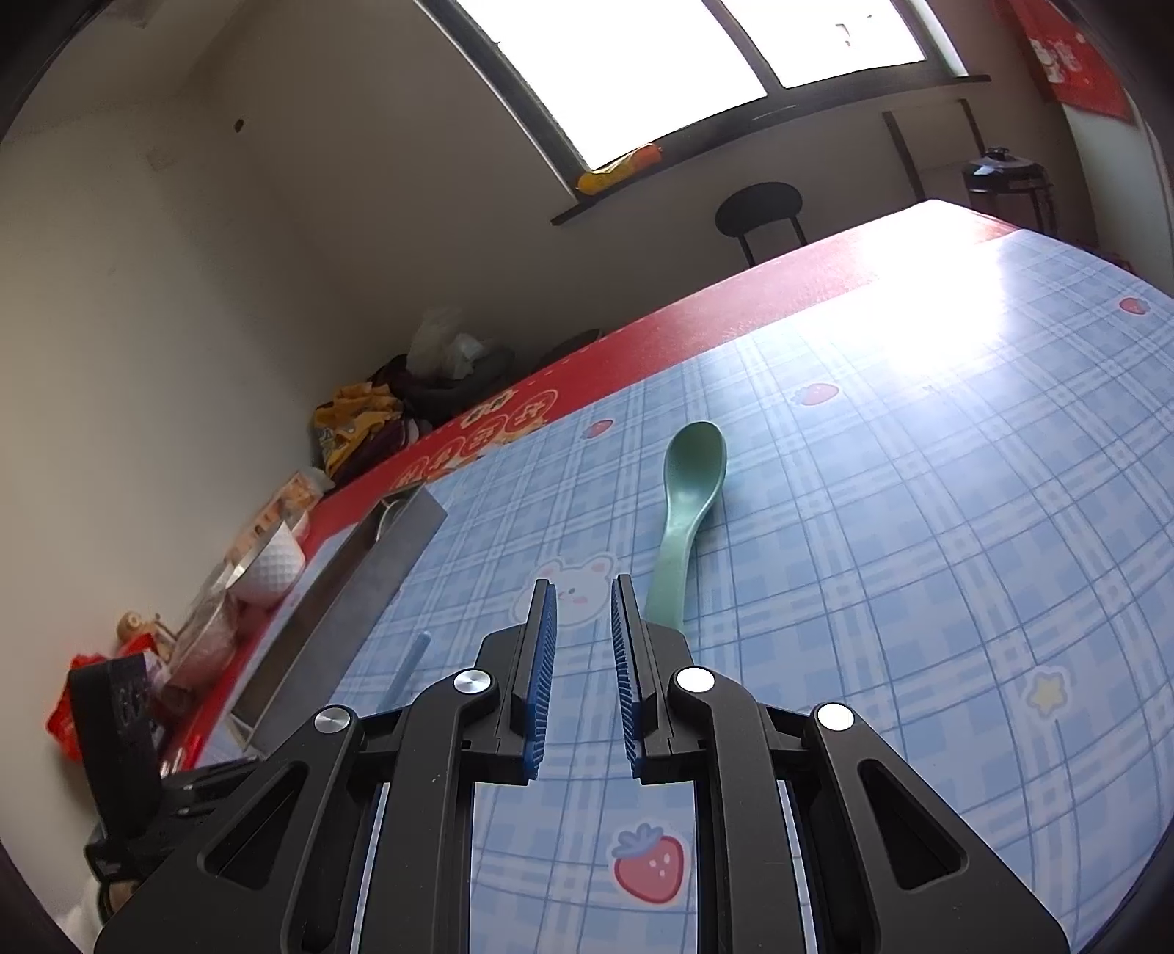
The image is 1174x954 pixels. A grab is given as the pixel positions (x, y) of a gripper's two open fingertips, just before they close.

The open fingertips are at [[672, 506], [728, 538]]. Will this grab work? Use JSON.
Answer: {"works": false, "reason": "finger_hits_object"}

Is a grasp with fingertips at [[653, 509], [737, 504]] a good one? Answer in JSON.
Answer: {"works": true}

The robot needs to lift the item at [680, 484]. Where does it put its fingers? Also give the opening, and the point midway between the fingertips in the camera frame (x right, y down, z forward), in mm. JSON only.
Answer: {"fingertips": [[652, 534], [739, 516]], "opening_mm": 46, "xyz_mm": [56, 18, 214]}

